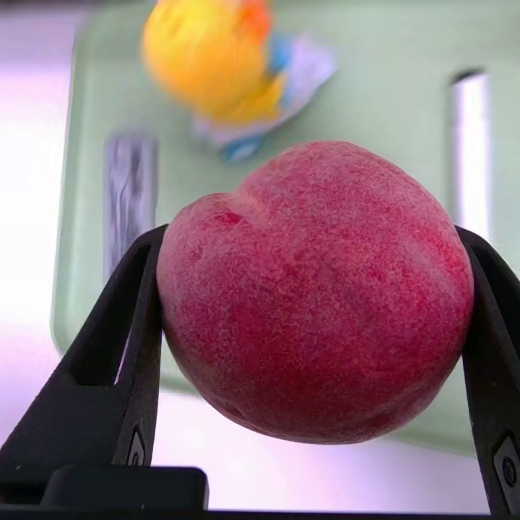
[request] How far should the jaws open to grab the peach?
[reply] Approx. 6.4 cm
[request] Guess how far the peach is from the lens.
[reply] Approx. 8.4 cm
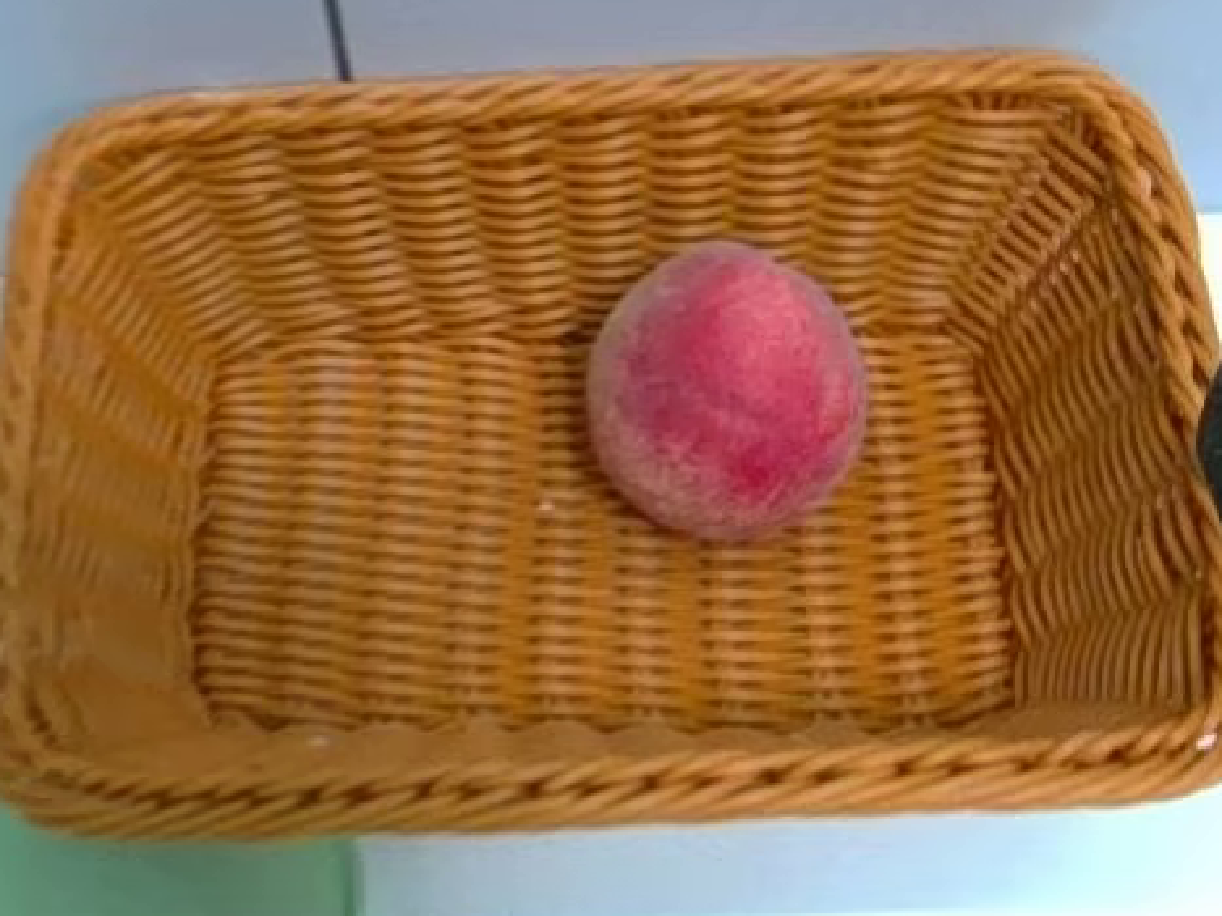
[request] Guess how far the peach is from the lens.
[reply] Approx. 41.6 cm
